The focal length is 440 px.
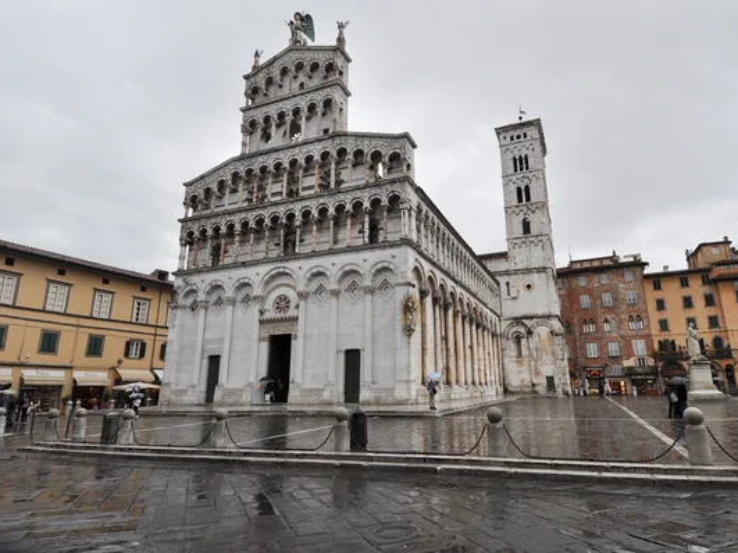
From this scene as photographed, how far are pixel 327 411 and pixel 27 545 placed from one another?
653 inches

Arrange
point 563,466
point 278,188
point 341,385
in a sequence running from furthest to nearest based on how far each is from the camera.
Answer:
point 278,188 → point 341,385 → point 563,466

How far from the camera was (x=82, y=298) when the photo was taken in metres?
30.8

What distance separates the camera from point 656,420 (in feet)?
49.8

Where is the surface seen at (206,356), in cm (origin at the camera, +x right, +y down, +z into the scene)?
(-968, 476, 2638)

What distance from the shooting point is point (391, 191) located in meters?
23.6

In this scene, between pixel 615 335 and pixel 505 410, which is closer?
pixel 505 410

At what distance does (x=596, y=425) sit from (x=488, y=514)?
10.5 meters

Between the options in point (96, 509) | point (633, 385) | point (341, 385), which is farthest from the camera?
point (633, 385)

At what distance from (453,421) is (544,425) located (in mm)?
3892

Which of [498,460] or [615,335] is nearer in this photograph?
[498,460]

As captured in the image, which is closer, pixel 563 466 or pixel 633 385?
pixel 563 466

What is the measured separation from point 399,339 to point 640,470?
14.4 metres

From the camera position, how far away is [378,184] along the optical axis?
940 inches

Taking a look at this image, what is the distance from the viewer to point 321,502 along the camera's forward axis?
6638mm

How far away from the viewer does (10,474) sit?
9.40 m

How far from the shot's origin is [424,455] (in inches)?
364

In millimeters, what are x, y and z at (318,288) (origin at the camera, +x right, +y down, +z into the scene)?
(-2752, 644, 24261)

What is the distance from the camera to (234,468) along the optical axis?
9.67 metres

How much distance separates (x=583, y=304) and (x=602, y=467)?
45.1 meters

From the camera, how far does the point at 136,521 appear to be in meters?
5.83

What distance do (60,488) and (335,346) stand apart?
15.3m

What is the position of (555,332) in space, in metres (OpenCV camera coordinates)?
(18.63, 5.61, 42.90)
